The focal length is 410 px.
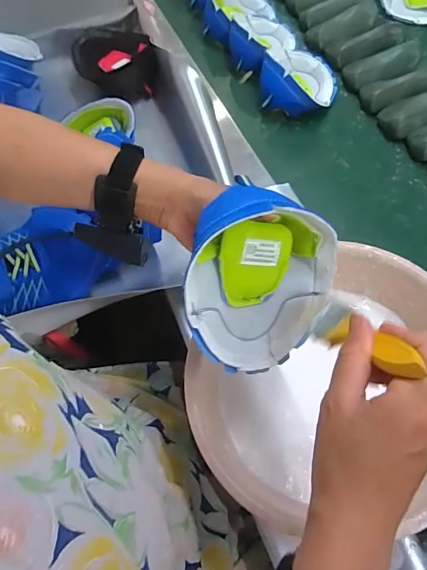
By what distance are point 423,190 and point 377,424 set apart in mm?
622

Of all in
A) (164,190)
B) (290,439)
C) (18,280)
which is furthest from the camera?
(18,280)

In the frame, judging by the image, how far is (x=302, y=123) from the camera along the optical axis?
80.4 centimetres

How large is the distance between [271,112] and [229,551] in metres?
0.742

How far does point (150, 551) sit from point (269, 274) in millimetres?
232

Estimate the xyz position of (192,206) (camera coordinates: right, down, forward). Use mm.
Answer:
(-15, -70, 379)

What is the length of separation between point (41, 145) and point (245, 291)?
8.42 inches

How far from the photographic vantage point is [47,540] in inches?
8.44

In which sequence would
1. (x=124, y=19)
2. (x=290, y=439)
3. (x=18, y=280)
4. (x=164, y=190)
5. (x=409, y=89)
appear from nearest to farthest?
1. (x=164, y=190)
2. (x=290, y=439)
3. (x=18, y=280)
4. (x=409, y=89)
5. (x=124, y=19)

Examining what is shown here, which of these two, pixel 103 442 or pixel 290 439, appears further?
pixel 290 439

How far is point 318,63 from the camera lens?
84.1cm

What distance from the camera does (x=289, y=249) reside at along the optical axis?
36.1 centimetres

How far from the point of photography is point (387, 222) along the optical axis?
2.205 ft

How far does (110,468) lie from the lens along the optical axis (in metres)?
0.287

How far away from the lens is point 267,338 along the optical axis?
15.64 inches

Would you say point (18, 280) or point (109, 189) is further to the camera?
point (18, 280)

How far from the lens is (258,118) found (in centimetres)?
81.7

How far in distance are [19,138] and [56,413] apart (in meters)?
0.234

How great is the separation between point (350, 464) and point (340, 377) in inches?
1.92

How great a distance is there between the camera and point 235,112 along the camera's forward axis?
0.826 metres

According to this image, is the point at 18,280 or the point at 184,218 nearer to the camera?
the point at 184,218

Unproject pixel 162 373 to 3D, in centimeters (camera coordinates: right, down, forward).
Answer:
(-6.8, 13.1, 61.0)

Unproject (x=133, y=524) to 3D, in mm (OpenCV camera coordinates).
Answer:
(-51, 162, 280)
